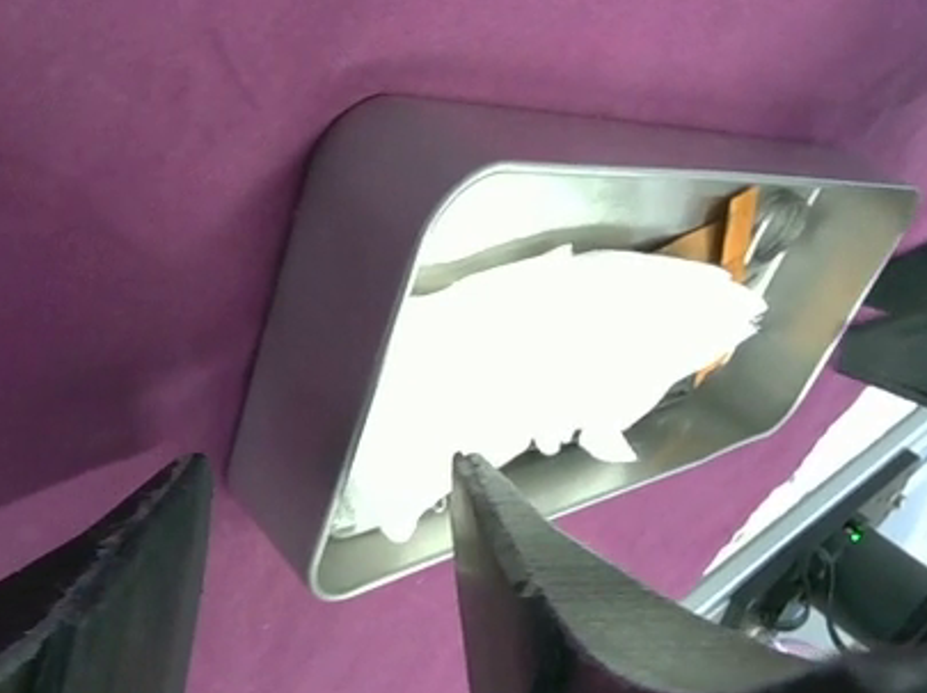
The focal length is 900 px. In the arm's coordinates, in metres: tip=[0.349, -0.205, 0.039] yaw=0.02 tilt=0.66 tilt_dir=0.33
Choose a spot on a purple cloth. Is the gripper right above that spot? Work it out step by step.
Purple cloth: pixel (3, 37)
Where the gripper would land: (330, 460)
Error right in the picture ~ -0.030 m
Error up in the picture ~ 0.072 m
Picture right, in the arm's axes = (cos(yaw), sin(yaw)) = (cos(0.02), sin(0.02)) = (1.000, 0.020)
Picture up, in the arm's axes = (-sin(yaw), cos(yaw)) = (-0.020, 1.000)
Move = error right * picture right + error up * picture up = -0.030 * (1.000, 0.020) + 0.072 * (-0.020, 1.000) = (-0.031, 0.071) m
New position = tip + move = (0.349, -0.205) + (-0.031, 0.071) = (0.318, -0.134) m
Distance to move = sqrt((-0.031)**2 + 0.071**2) = 0.077 m
Lined up (within 0.02 m)? 0.077 >= 0.02, so no
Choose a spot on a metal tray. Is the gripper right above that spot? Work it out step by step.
Metal tray: pixel (429, 193)
Where the gripper would land: (330, 460)
Error right in the picture ~ 0.015 m
Error up in the picture ~ 0.048 m
Picture right, in the arm's axes = (cos(yaw), sin(yaw)) = (cos(0.02), sin(0.02)) = (1.000, 0.020)
Picture up, in the arm's axes = (-sin(yaw), cos(yaw)) = (-0.020, 1.000)
Move = error right * picture right + error up * picture up = 0.015 * (1.000, 0.020) + 0.048 * (-0.020, 1.000) = (0.014, 0.048) m
New position = tip + move = (0.349, -0.205) + (0.014, 0.048) = (0.363, -0.157) m
Distance to move = sqrt(0.014**2 + 0.048**2) = 0.050 m
Lined up (within 0.02 m)? 0.050 >= 0.02, so no
